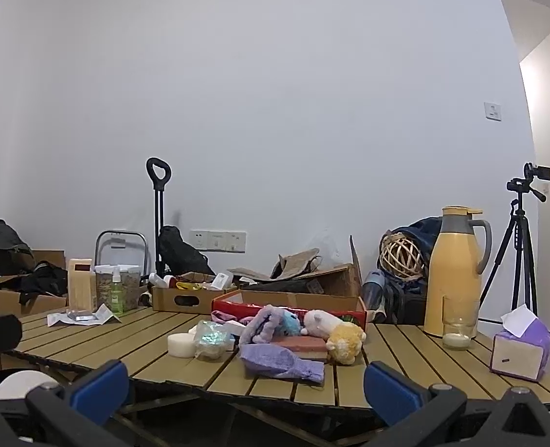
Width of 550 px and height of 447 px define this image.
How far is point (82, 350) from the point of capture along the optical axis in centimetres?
54.1

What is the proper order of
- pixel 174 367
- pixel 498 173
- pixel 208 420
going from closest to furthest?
pixel 208 420 < pixel 174 367 < pixel 498 173

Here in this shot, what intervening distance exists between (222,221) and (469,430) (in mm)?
1532

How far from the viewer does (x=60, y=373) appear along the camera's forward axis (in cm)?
47.1

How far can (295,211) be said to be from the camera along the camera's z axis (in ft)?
5.042

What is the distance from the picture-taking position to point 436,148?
1478mm

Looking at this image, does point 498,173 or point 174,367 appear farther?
point 498,173

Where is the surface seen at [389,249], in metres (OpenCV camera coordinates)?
(0.438, 0.090, 1.343)

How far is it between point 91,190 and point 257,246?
0.901 m

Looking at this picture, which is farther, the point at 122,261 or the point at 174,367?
the point at 122,261

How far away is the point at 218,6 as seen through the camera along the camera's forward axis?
165.3 cm

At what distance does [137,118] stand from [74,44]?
777 mm

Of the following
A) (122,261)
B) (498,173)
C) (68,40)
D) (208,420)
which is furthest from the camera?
(68,40)

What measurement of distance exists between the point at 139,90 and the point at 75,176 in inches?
21.88

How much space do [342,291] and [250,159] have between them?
75.1cm

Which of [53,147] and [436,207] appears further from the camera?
[53,147]

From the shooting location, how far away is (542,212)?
166.0 cm

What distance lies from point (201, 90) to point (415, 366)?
1.508 metres

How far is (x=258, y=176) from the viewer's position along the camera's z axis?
1570 millimetres

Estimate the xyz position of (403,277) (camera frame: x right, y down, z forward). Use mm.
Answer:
(483, 190, 1288)

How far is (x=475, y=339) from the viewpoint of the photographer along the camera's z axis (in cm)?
72.9

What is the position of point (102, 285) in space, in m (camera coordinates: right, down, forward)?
(-0.474, 0.161, 0.912)

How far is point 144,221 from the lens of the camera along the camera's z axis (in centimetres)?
162.3
